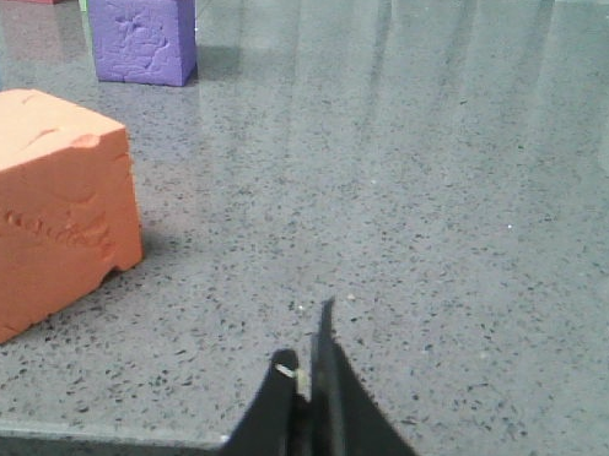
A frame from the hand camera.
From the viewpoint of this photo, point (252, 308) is 22.4 cm away.
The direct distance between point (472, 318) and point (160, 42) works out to 28.1 cm.
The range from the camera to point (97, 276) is 22.4 cm.
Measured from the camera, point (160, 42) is 39.8 cm away.
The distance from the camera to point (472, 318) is 22.6 cm.
